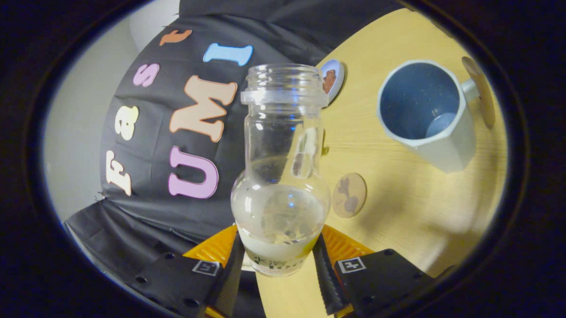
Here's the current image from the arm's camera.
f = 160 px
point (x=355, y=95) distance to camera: 32 cm
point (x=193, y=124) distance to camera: 69 cm
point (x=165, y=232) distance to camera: 68 cm
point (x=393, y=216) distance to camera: 15 cm
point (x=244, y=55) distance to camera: 67 cm
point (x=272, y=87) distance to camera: 7 cm
